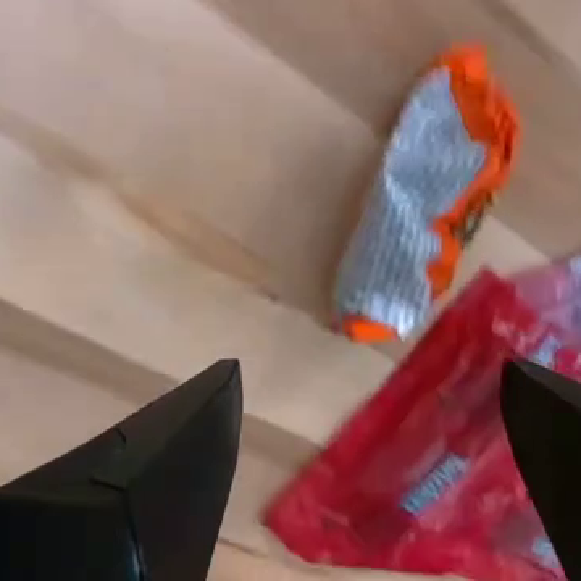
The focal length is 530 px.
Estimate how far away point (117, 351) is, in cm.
14.3
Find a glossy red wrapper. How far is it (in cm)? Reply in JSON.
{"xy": [457, 449], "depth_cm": 16.6}
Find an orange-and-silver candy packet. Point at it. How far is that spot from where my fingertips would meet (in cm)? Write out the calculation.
Where the fingertips would meet: at (381, 380), depth ≈ 10.9 cm
Orange-and-silver candy packet: at (425, 191), depth ≈ 12.9 cm
Ahead = object depth − fingertip depth = 12.9 − 10.9 = 2.0 cm
Right of the fingertips ≈ 1.3 cm
Down from the fingertips ≈ -4.3 cm
Total distance = √(ahead² + right² + down²) = √(2.0² + 1.3² + (-4.3)²) = 4.9 cm
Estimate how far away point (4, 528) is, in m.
0.039
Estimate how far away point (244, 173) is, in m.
0.134
